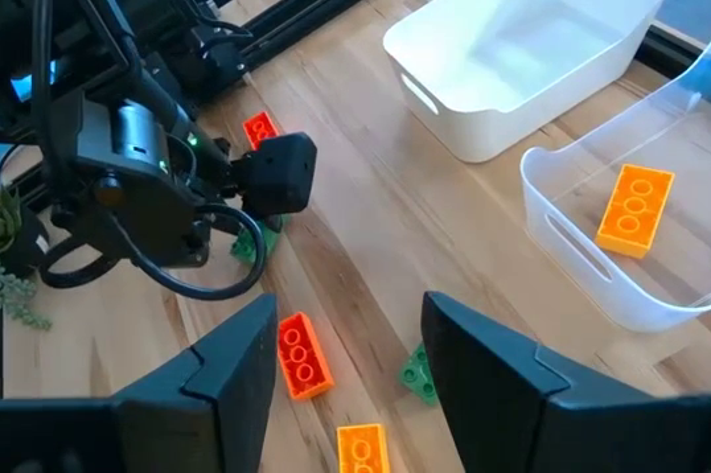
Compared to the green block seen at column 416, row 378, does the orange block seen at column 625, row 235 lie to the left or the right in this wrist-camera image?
Right.
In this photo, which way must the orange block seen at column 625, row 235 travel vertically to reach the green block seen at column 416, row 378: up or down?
Down.
